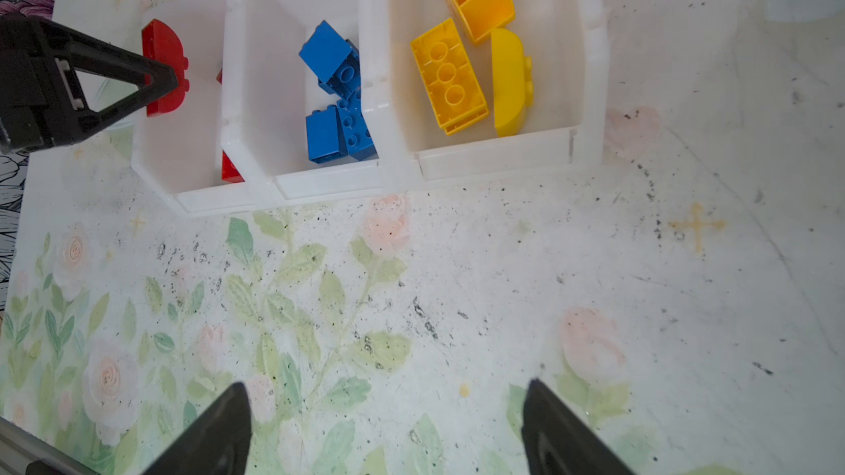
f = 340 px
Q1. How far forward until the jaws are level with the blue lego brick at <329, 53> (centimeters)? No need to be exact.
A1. about 21 centimeters

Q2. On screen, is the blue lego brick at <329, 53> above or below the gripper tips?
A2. above

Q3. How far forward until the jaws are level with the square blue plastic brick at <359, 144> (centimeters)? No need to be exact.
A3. about 20 centimeters

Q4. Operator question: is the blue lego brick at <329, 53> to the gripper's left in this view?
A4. yes

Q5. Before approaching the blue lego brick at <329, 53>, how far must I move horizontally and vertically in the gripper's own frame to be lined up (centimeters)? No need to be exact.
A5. left by 4 centimeters, up by 7 centimeters

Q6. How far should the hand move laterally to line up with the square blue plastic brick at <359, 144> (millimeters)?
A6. left by 24 millimeters

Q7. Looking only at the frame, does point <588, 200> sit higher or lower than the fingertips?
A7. higher

